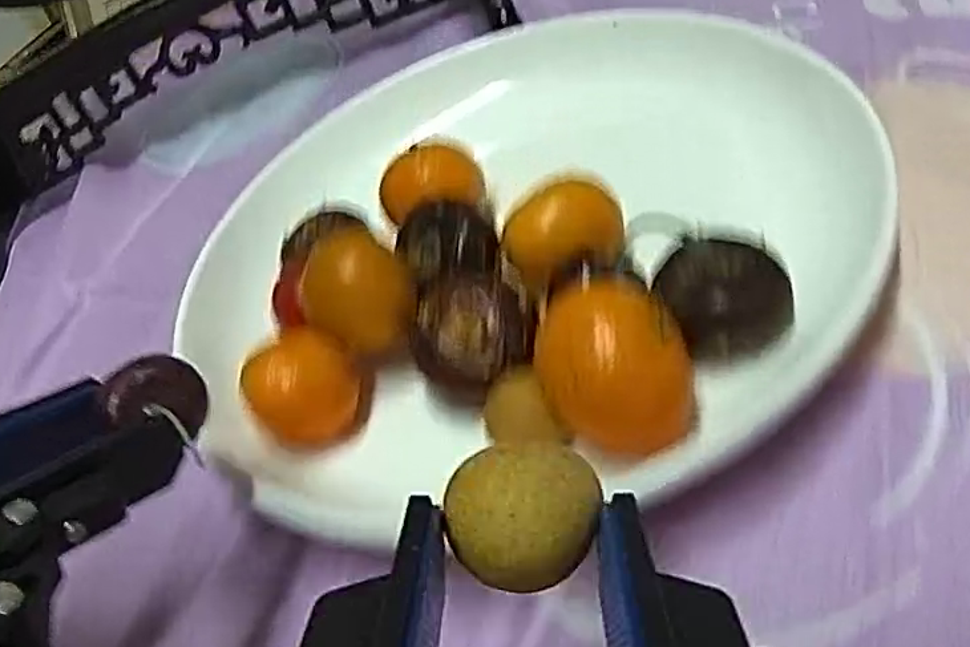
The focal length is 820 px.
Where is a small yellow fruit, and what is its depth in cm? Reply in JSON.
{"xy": [520, 512], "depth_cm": 11.9}
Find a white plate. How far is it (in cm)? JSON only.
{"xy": [711, 121], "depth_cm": 30.9}
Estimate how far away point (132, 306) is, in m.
0.370
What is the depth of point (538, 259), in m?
0.248
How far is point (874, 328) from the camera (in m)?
0.230
